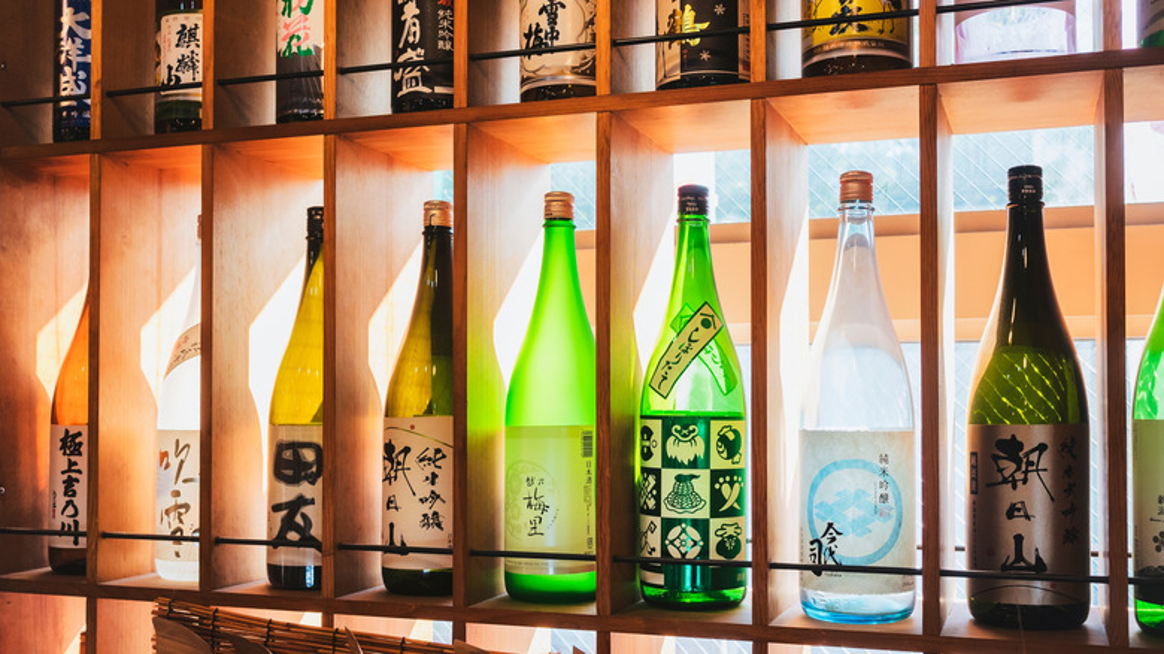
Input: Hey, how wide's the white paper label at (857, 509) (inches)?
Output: My estimate is 4.0 inches.
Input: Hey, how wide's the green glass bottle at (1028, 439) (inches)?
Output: My estimate is 4.0 inches.
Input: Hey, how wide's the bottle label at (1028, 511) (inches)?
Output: My estimate is 4.1 inches.
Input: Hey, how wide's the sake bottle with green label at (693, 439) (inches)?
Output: My estimate is 3.9 inches.
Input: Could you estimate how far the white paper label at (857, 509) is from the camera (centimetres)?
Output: Depth: 152.8 centimetres.
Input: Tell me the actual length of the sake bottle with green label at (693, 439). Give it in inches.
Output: It comes to about 15.3 inches.
